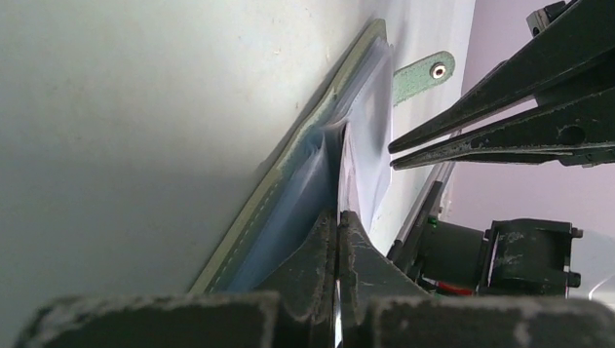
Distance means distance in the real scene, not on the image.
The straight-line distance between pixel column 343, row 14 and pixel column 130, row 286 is 119 mm.
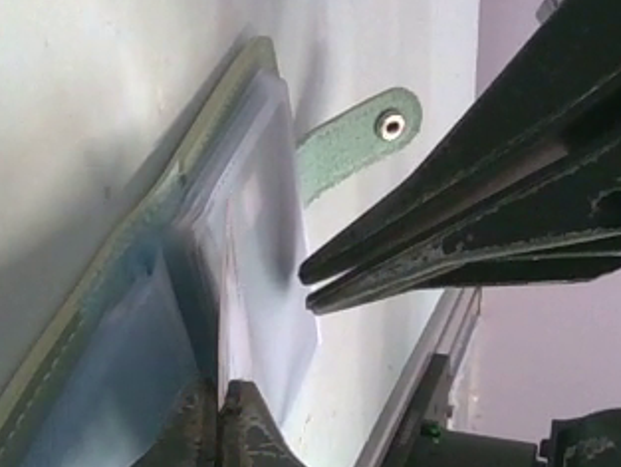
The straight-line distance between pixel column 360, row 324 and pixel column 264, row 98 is 164 mm.
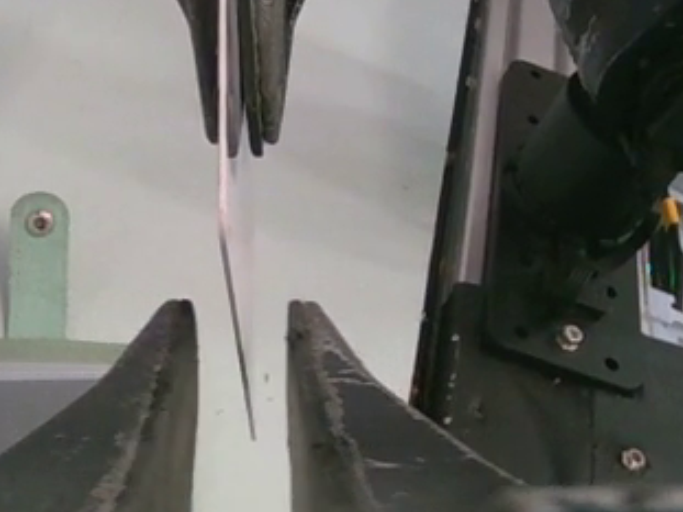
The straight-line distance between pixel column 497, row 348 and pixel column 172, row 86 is 191 mm.
